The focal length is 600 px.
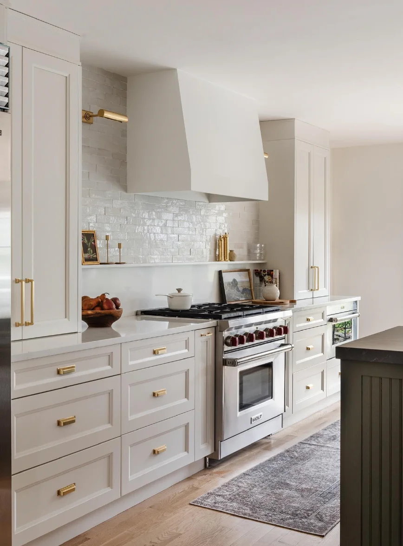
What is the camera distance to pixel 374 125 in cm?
573

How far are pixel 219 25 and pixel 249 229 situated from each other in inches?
104

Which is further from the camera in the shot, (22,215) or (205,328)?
(205,328)

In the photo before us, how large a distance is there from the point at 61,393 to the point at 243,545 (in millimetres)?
1153

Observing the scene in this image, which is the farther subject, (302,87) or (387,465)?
(302,87)

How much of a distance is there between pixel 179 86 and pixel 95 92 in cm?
57

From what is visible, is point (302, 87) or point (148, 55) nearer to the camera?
point (148, 55)

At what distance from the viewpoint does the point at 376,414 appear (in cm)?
225

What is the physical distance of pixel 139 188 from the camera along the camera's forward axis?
418 centimetres

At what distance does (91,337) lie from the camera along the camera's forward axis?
312cm

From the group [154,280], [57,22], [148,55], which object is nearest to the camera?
[57,22]

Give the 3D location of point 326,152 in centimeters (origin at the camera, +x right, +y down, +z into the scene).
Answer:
(128, -123, 614)

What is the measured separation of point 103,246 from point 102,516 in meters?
1.69

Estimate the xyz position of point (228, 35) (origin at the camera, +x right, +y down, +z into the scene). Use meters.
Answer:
(0.15, -1.35, 3.41)

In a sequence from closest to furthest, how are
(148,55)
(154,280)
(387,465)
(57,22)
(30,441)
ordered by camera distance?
1. (387,465)
2. (30,441)
3. (57,22)
4. (148,55)
5. (154,280)

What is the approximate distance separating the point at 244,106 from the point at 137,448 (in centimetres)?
282

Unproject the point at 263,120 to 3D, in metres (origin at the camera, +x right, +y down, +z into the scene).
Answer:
(0.58, -1.43, 5.64)

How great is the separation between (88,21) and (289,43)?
1.18 meters

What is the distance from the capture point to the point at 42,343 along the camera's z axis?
9.41ft

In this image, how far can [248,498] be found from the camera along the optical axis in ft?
11.3

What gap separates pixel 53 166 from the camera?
311cm

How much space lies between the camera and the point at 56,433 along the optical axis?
2771 mm

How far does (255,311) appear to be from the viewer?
4.29 metres
